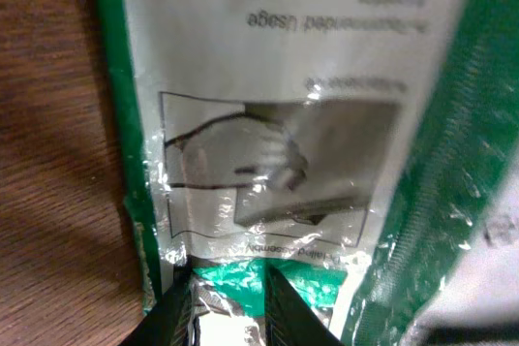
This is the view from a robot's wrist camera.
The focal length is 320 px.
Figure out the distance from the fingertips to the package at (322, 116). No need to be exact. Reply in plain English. roughly 56 millimeters
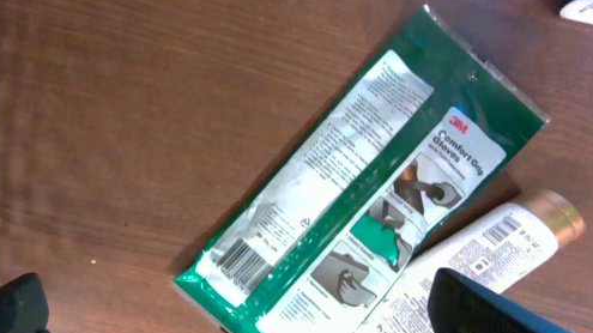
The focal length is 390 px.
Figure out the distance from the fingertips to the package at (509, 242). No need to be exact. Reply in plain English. roughly 298 millimeters
